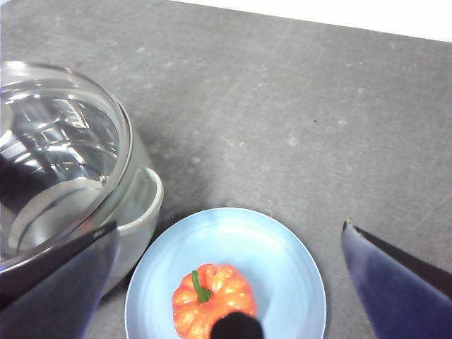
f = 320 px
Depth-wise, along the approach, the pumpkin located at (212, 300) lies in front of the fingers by 10.9 cm.
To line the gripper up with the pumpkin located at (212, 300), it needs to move 1.6 cm left.
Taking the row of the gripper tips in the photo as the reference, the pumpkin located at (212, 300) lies below it.
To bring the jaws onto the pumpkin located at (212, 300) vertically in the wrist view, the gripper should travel 14.2 cm down.
